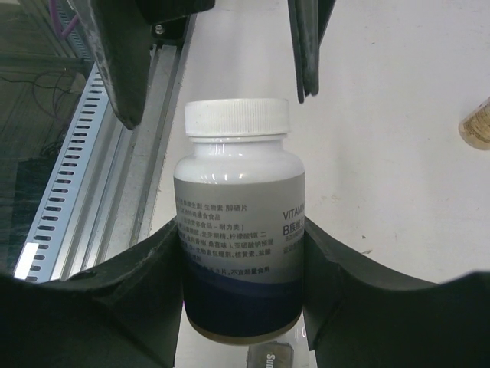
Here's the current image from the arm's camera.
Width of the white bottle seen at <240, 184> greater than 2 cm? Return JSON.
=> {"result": true}
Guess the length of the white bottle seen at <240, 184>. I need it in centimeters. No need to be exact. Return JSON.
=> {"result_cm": 8}
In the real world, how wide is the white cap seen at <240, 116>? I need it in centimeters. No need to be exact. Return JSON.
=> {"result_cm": 1}
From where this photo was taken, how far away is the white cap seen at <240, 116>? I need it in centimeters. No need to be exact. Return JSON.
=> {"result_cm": 9}
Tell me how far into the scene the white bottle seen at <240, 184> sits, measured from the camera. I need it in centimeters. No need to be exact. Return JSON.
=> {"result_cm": 9}
